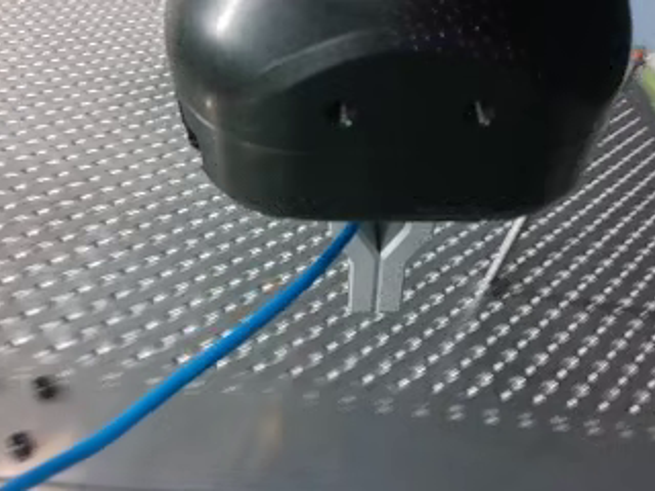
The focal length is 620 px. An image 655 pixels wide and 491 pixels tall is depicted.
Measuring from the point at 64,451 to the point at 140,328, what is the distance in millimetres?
78

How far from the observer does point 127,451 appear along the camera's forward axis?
0.279 metres

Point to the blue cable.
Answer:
(199, 363)

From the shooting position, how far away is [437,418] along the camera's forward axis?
12.84 inches

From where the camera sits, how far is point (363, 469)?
0.295 meters

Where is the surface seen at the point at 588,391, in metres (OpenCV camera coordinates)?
(0.152, 0.086, 0.362)

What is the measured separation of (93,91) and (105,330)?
0.823 ft

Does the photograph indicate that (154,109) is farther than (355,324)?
Yes

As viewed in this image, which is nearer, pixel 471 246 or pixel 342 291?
pixel 342 291

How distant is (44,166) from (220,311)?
6.71 inches

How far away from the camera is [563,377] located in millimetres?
366

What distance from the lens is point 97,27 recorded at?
0.584m

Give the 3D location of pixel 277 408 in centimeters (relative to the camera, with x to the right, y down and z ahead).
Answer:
(-2.5, 8.2, 31.1)

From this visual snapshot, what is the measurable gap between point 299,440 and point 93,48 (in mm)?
415

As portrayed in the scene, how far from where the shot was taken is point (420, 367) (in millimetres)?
351

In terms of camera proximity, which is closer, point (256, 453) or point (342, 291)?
point (256, 453)

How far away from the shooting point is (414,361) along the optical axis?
0.353 m

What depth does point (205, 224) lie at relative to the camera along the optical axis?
16.01 inches
